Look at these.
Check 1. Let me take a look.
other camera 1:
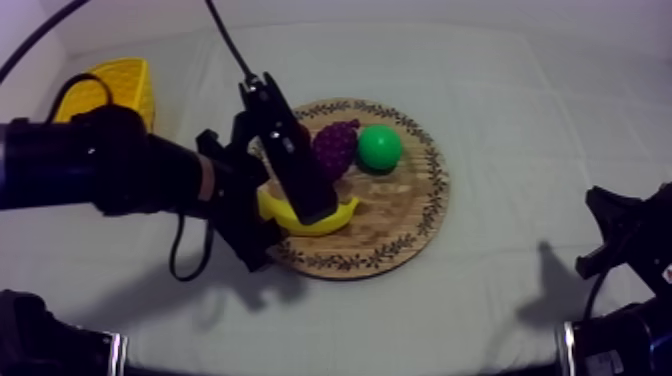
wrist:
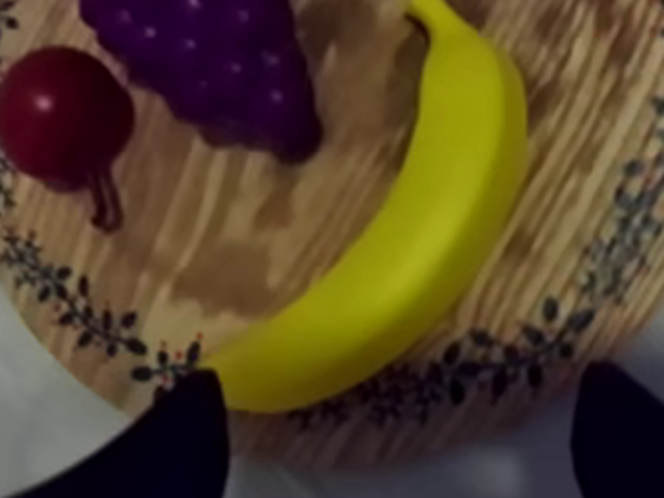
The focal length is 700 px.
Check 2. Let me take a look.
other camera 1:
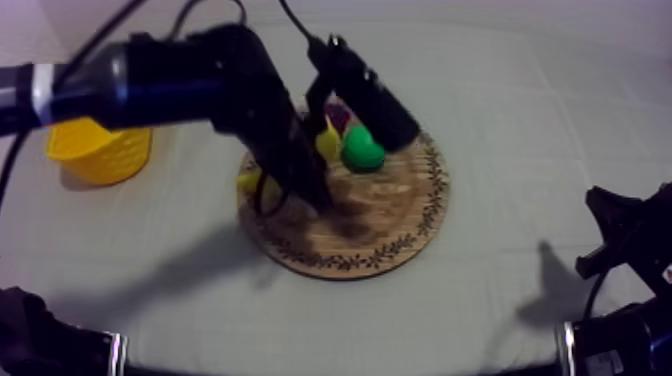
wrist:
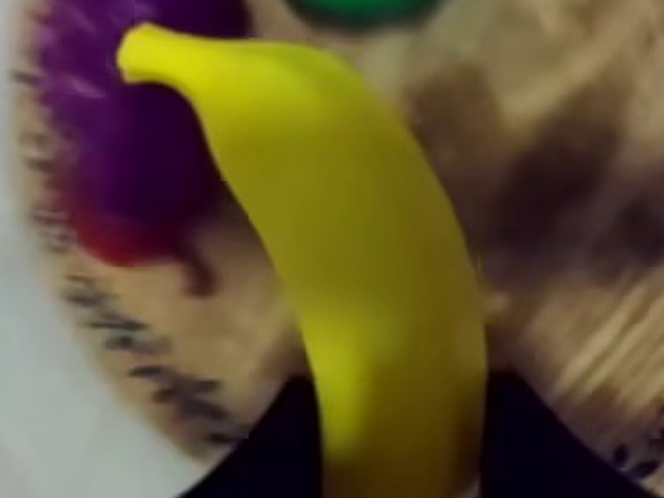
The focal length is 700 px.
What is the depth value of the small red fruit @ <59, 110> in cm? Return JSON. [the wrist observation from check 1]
{"result_cm": 23.1}

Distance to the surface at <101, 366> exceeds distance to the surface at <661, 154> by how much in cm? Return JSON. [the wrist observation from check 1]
{"result_cm": 4.1}

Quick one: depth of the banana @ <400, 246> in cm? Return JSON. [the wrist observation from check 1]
{"result_cm": 20.3}

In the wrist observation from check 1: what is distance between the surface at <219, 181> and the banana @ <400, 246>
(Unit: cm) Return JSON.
{"result_cm": 8.9}

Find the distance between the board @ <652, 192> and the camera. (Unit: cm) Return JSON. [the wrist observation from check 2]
{"result_cm": 21.3}

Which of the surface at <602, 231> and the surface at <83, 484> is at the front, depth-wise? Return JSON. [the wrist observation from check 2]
{"result": "surface at <602, 231>"}

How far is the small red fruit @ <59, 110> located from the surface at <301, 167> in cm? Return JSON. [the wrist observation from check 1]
{"result_cm": 9.2}

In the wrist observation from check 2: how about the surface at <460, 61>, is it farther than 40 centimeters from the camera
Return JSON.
{"result": false}

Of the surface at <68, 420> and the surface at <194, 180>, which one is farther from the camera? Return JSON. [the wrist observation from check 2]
{"result": "surface at <68, 420>"}

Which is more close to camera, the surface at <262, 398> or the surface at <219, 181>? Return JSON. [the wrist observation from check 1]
{"result": "surface at <262, 398>"}

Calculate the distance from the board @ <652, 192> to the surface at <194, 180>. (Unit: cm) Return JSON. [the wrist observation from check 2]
{"result_cm": 15.0}

